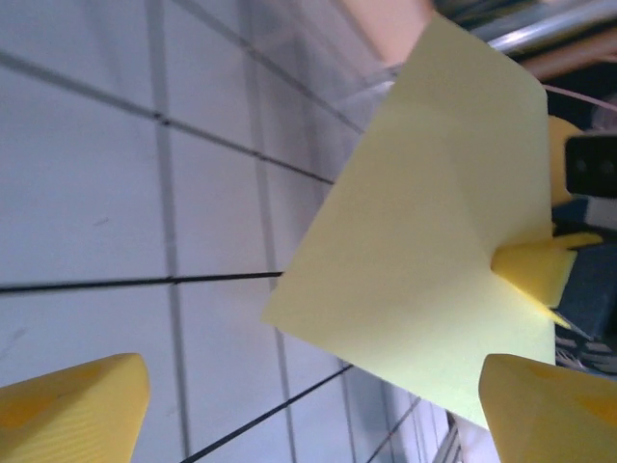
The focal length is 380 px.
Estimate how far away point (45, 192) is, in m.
0.17
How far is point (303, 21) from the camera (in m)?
0.45
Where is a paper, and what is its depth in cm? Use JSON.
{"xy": [424, 222], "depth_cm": 21.5}
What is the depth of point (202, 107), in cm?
27.2
